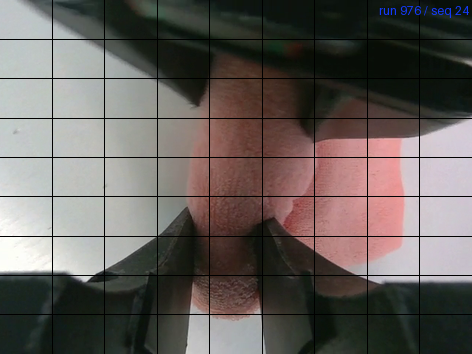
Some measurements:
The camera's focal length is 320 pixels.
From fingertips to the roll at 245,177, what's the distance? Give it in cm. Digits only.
3.9

